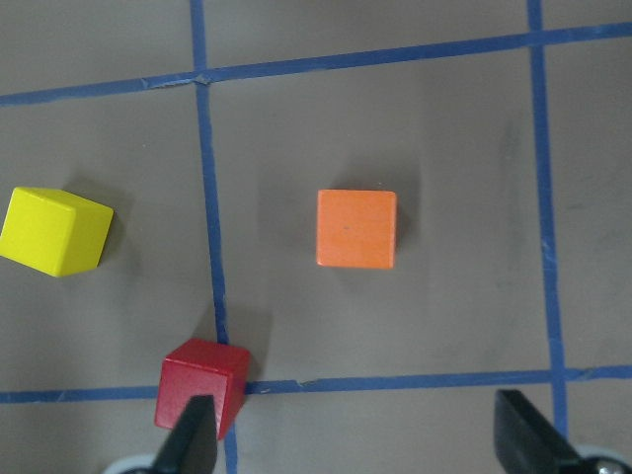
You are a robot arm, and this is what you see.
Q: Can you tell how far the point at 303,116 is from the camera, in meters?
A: Looks like 0.337 m.
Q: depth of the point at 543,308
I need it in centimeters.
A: It's about 32.7 cm away.
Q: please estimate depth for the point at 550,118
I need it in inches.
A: The camera is 12.6 in from the point at 550,118.
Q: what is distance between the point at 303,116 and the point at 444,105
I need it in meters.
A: They're about 0.102 m apart.
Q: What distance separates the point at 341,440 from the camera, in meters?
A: Maybe 0.347 m.
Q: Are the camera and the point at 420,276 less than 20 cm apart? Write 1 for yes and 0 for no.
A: 0
